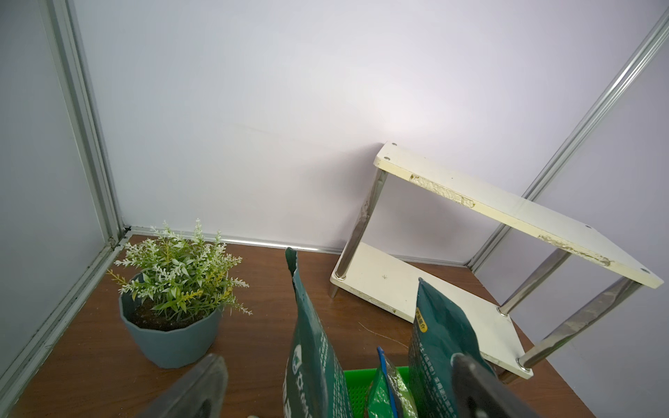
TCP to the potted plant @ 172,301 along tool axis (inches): 6
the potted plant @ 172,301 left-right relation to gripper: left
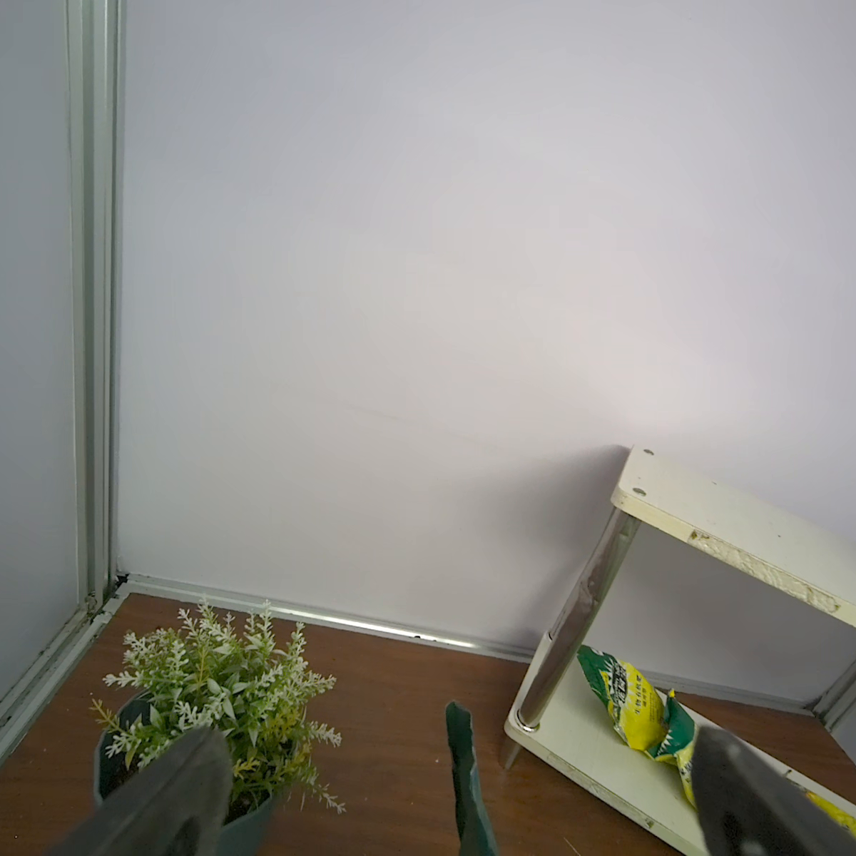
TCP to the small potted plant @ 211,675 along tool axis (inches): 7
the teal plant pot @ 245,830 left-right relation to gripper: left
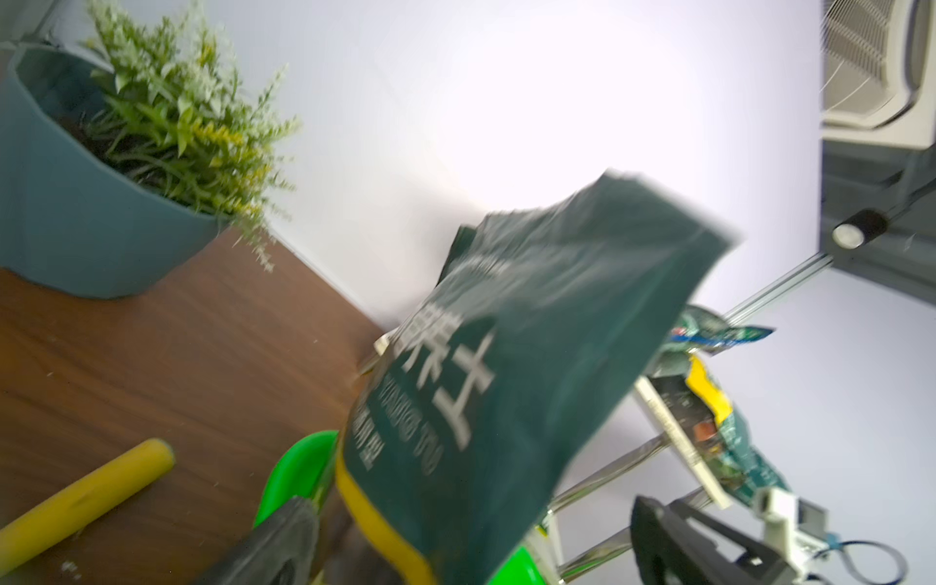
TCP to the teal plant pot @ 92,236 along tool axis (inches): 6
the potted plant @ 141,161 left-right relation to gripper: left
